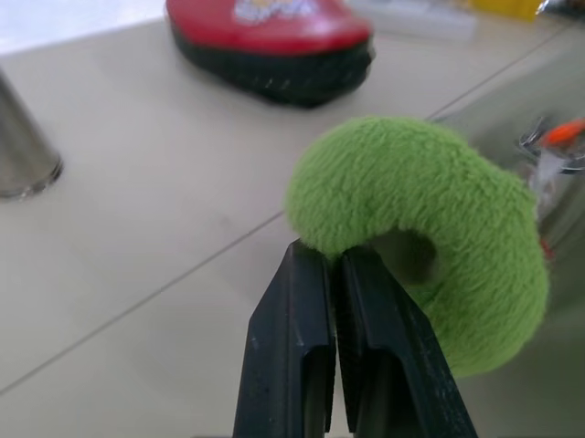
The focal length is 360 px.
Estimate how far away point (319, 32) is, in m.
0.328
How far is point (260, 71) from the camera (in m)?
0.334
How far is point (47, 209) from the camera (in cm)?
26.0
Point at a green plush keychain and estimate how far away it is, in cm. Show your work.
Location: (398, 186)
Edges: (325, 135), (539, 322)
Apparent size = sqrt((539 - 325)**2 + (322 - 135)**2) = 284 px
Real size ~ 6.3 cm
Distance = focal length * real size / apparent size = 360 * 6.3 / 284 = 8.0 cm
